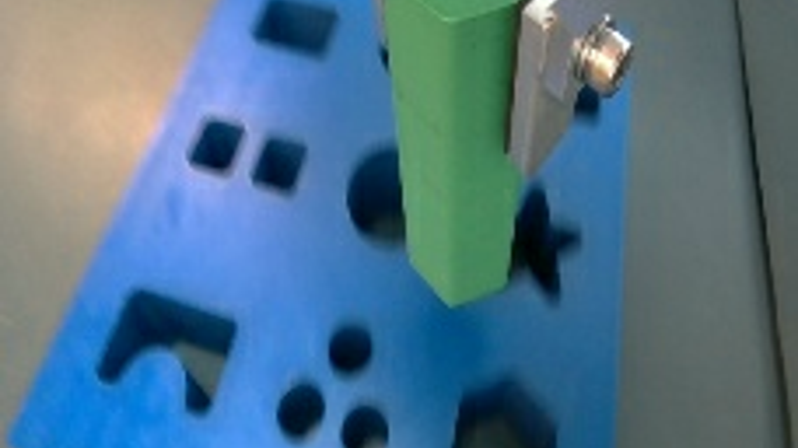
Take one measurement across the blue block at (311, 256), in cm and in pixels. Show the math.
Real span: about 22.2 cm
Opposite edges: (135, 189), (615, 374)
Span in pixels = sqrt((615 - 135)^2 + (374 - 189)^2) = 514 px
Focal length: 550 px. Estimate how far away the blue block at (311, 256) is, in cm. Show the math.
Depth = focal length * real span / span in pixels = 550 * 22.2 / 514 = 23.8 cm
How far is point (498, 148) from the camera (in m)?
0.137
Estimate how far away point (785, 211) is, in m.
0.297
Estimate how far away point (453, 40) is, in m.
0.110
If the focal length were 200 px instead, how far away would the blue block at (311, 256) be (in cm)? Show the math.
Depth = focal length * real span / span in pixels = 200 * 22.2 / 514 = 8.6 cm
